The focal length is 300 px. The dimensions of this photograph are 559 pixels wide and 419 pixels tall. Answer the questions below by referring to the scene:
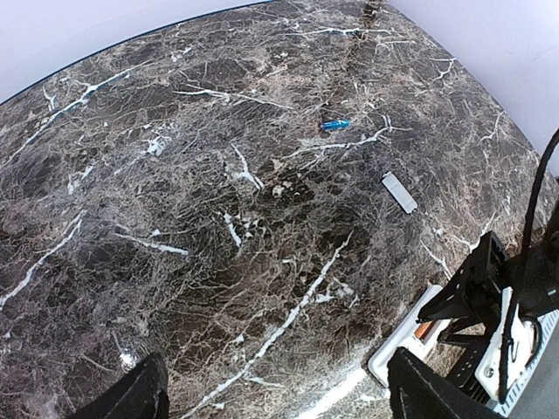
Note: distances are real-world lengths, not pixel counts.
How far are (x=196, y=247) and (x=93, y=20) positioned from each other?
1.369ft

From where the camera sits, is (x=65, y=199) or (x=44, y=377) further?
(x=65, y=199)

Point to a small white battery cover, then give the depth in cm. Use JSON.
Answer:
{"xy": [400, 191], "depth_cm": 37.3}

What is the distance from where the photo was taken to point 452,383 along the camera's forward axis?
0.482 ft

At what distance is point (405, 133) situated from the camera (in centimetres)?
42.2

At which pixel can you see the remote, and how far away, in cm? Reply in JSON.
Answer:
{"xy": [406, 336], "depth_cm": 28.0}

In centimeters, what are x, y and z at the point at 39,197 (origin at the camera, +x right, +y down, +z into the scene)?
(-28.4, -1.6, 29.1)

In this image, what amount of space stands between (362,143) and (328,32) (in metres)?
0.273

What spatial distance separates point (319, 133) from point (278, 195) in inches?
4.42

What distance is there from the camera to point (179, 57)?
41.3cm

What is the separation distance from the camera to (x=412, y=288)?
323 mm

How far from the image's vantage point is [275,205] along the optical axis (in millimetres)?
337

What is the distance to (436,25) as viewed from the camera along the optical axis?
0.631 meters

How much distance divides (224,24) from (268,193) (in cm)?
34.7

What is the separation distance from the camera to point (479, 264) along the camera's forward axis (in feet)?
0.620

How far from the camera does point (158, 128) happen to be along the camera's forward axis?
354mm

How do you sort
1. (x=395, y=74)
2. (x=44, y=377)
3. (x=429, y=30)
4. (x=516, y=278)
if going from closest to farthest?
1. (x=516, y=278)
2. (x=44, y=377)
3. (x=395, y=74)
4. (x=429, y=30)

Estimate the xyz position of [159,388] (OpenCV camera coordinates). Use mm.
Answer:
(-38, 59, 84)
